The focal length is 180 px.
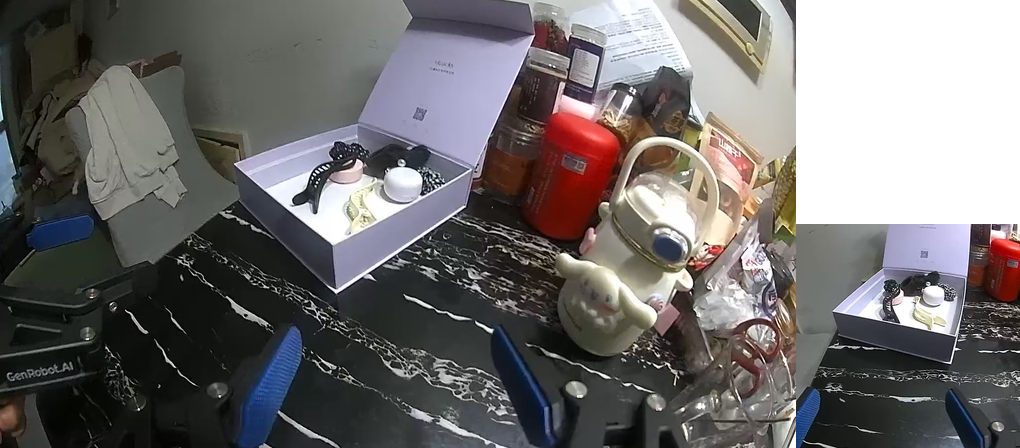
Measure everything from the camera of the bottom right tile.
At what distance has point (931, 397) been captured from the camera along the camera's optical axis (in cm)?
24.7

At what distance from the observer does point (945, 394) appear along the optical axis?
0.25m

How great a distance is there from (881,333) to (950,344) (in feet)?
0.38

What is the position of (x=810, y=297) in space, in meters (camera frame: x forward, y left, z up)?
(0.724, 0.436, 0.177)

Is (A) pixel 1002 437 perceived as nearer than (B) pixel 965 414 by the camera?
Yes

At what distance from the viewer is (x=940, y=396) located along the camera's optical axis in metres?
0.25

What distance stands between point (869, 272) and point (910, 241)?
218 mm

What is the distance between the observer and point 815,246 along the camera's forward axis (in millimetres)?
570

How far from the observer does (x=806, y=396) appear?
0.09 m

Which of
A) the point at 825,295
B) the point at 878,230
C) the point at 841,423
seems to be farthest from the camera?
the point at 825,295

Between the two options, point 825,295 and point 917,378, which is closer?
point 917,378

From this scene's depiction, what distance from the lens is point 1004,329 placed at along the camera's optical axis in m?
0.36

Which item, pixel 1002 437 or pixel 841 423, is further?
pixel 841 423

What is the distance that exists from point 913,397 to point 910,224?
0.43 m

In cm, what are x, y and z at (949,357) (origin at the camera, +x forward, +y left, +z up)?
(28.4, -6.7, -3.4)

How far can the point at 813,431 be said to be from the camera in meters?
0.20

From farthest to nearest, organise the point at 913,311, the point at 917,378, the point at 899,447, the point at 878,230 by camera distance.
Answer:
the point at 878,230
the point at 913,311
the point at 917,378
the point at 899,447

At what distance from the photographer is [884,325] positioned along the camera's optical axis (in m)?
0.29

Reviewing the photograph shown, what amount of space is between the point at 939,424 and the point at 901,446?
0.188ft

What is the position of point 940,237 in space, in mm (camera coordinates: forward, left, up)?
(407, -91, 248)

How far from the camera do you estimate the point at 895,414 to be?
228mm

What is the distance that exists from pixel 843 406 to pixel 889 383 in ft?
0.25

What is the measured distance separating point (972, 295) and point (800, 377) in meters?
0.66
